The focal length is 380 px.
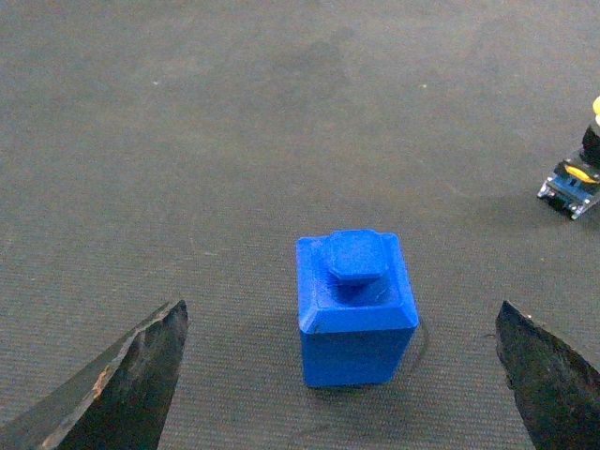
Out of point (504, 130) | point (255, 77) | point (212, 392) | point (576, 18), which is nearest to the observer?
point (212, 392)

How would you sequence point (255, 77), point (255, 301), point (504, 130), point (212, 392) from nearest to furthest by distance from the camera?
point (212, 392), point (255, 301), point (504, 130), point (255, 77)

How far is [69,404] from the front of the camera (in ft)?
0.21

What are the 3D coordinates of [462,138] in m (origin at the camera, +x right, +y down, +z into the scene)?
(0.132, -0.083, 0.323)

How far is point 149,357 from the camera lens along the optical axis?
0.08m

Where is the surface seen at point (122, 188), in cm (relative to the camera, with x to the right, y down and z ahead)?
(-14.1, -3.5, 28.6)

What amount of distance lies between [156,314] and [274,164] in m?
0.22

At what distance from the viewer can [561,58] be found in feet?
1.39

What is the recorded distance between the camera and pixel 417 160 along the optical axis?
0.30m

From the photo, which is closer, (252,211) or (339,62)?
(252,211)

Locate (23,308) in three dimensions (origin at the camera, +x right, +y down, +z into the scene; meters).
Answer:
(-0.167, 0.043, 0.221)

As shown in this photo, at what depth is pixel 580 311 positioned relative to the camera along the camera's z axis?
8.42 inches

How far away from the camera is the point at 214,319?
0.703 feet

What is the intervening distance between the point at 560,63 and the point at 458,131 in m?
0.20

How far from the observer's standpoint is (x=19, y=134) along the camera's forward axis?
336mm

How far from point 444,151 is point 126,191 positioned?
0.832 feet

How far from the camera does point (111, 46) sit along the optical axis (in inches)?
17.95

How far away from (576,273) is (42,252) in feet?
1.11

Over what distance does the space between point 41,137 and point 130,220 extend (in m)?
0.15

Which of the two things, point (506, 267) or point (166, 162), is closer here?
point (506, 267)

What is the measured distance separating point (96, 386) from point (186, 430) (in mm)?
128

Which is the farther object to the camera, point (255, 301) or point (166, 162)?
point (166, 162)

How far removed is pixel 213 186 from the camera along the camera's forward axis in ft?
0.94
